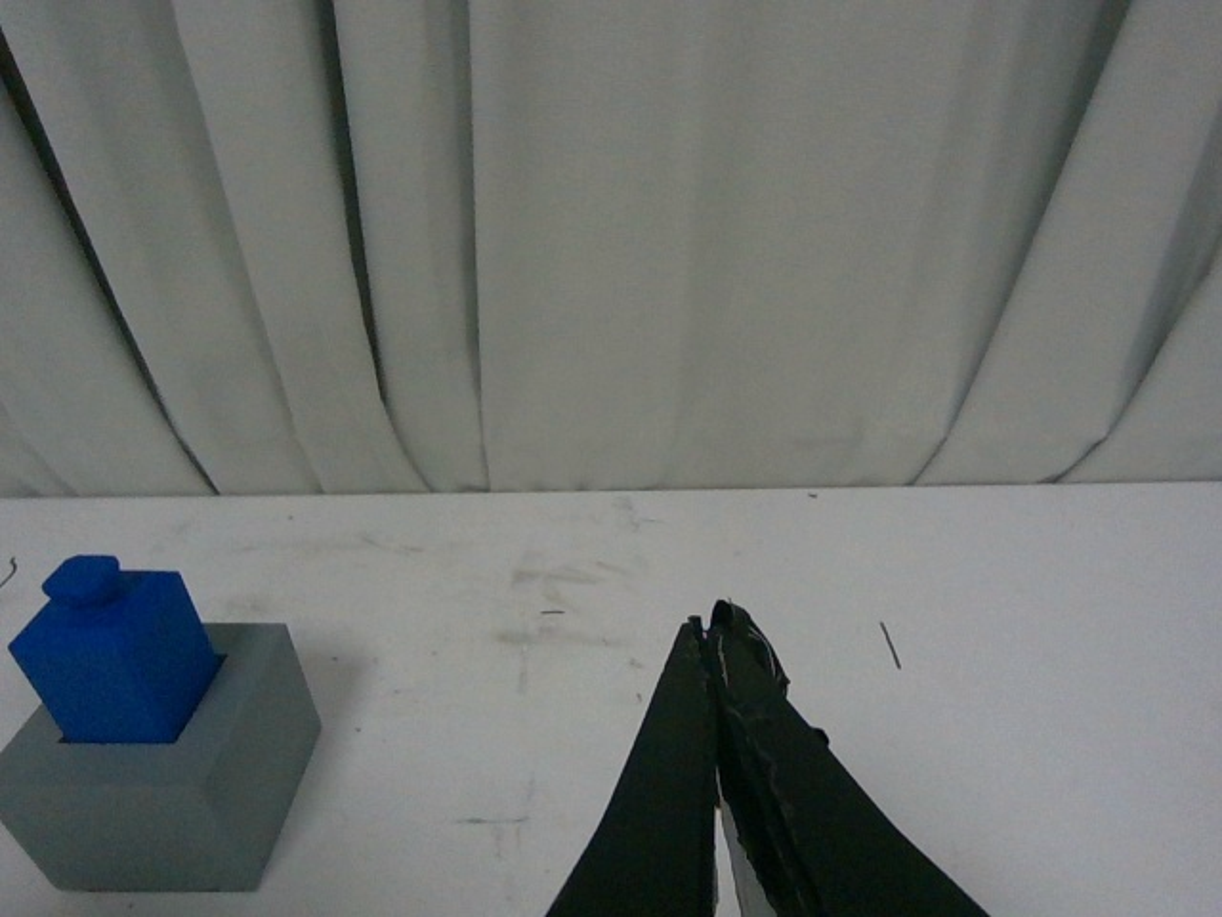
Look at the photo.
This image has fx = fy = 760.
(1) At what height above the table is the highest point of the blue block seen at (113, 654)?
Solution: Around 156mm
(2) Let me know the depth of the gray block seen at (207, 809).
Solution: Around 302mm
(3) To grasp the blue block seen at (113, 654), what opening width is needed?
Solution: Around 71mm
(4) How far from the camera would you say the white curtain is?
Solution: Around 448mm
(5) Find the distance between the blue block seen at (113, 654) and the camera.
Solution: Around 284mm
